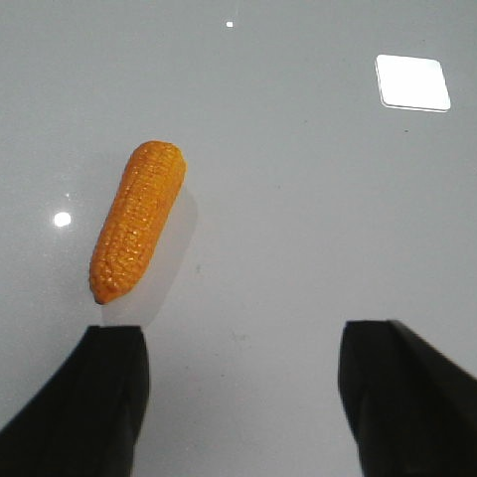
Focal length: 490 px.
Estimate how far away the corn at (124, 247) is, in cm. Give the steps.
True size ≈ 12.9 cm
Edges: (102, 303), (166, 144)
Size in the image = sqrt((166 - 102)^2 + (303 - 144)^2) = 171 px
Depth = focal length * true size / size in the image = 490 * 12.9 / 171 = 37.0 cm
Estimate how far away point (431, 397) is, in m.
0.085
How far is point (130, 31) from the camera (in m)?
0.504
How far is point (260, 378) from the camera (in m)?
0.340
